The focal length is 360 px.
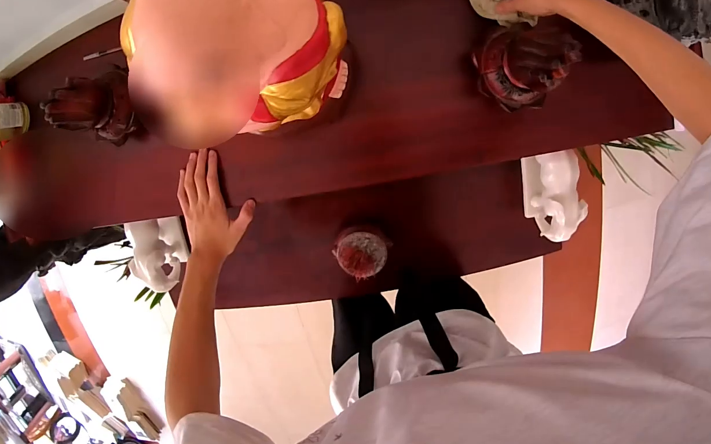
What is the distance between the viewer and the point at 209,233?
54.5cm

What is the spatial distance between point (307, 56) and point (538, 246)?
0.816 m

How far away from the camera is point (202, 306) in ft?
1.572

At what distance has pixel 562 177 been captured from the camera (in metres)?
0.637

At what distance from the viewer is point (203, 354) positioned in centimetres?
43.5

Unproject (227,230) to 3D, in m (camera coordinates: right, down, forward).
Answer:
(-0.208, 0.019, 0.556)

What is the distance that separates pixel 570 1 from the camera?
0.961 ft

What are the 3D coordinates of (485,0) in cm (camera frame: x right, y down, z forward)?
(19.0, -33.0, 43.6)

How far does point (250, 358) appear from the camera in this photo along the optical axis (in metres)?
1.862

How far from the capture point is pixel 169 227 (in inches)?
33.88

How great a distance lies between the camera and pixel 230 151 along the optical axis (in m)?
0.549

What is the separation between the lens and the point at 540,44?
326 millimetres

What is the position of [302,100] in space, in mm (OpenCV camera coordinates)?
(-41, -89, 256)
